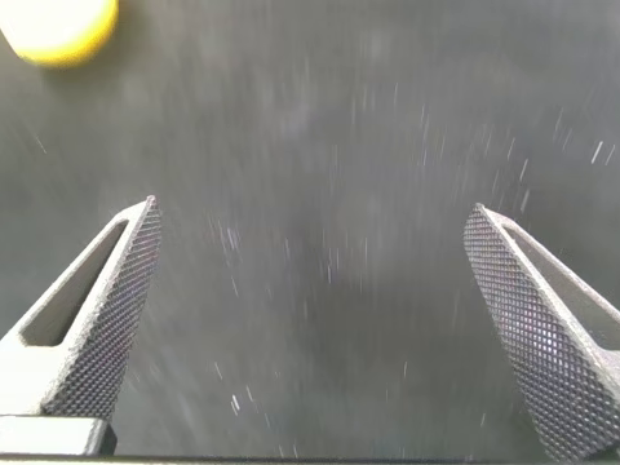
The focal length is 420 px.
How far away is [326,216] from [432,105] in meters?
0.097

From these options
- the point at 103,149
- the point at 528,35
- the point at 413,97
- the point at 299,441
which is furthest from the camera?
the point at 528,35

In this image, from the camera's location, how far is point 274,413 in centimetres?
18.3

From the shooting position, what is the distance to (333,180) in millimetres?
231

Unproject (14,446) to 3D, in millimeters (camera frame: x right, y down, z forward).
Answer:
(-44, 32, 59)

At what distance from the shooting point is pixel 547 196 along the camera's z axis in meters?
0.234

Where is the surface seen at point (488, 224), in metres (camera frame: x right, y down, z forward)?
(0.049, -0.002, 0.120)

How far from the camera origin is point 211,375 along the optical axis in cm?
18.8

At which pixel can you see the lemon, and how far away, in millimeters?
[52, 26], 221 millimeters

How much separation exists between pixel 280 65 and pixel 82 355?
0.224 m

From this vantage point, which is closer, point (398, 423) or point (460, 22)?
point (398, 423)

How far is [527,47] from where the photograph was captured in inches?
10.81

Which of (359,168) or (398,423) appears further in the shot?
(359,168)

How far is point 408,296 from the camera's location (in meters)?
0.208

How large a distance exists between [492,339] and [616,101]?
171mm

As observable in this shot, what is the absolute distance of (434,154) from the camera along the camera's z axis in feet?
0.789

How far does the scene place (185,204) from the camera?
22.0 cm

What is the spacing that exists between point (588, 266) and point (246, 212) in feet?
0.578
